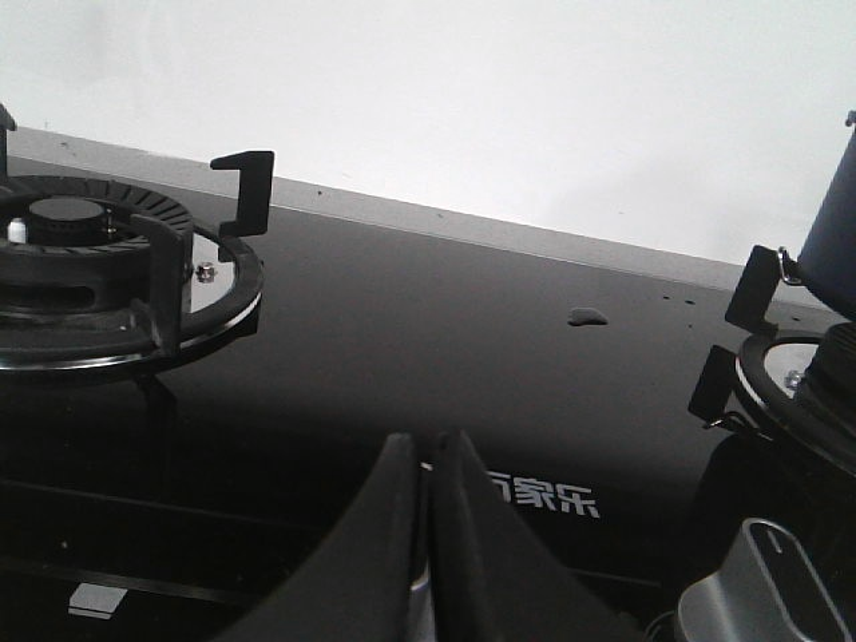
Q: For the hand to aim right at the silver knob located at [763, 601], up or down according to its camera?
A: up B: down
A: B
Q: left or right of the jaws: the pot located at [832, 221]
A: left B: right
A: B
Q: What distance along the pointing axis separates the jaws from the silver knob located at [763, 601]?
A: 6.3 cm B: 3.8 cm C: 2.2 cm
A: B
Q: Tell me the along-axis distance from the gripper's tips to the pot located at [832, 221].
A: 20.4 cm B: 34.5 cm
A: A
